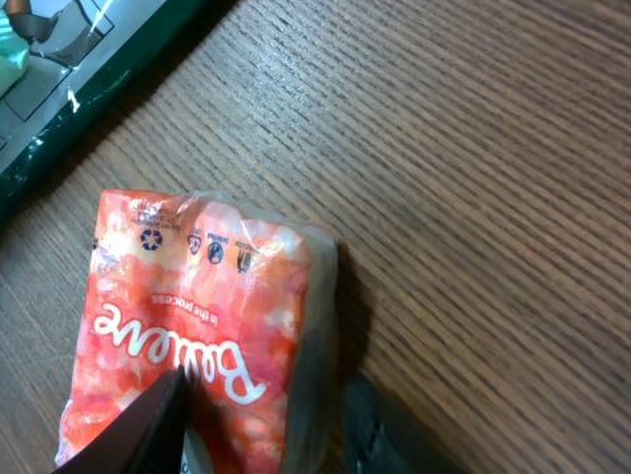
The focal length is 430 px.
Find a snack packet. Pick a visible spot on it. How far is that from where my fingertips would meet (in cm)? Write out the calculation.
Where the fingertips would meet: pixel (263, 392), depth: about 9.5 cm
Snack packet: pixel (213, 274), depth: about 8.5 cm
Ahead = object depth - fingertip depth = 8.5 - 9.5 = -1.0 cm
Right of the fingertips: about -1.0 cm
Down from the fingertips: about -2.7 cm
Distance = sqrt(ahead^2 + right^2 + down^2) = sqrt((-1.0)^2 + (-1.0)^2 + (-2.7)^2) = 3.0 cm
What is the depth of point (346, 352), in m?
0.101
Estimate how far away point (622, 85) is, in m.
0.086
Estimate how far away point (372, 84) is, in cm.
10.4
